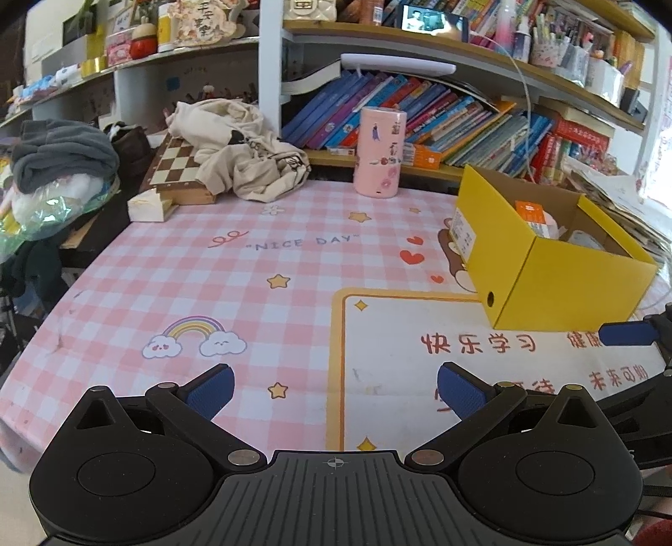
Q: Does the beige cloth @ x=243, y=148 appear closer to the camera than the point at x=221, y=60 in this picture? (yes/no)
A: yes
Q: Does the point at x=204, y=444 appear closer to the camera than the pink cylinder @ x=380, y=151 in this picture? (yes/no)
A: yes
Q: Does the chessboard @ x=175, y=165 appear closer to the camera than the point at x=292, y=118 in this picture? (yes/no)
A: yes
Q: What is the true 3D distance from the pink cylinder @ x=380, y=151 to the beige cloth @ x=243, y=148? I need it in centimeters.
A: ~24.0 centimeters
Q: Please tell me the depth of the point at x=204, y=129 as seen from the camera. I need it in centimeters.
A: ~45.3 centimeters
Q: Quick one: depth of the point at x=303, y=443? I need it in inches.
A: ~8.4 inches
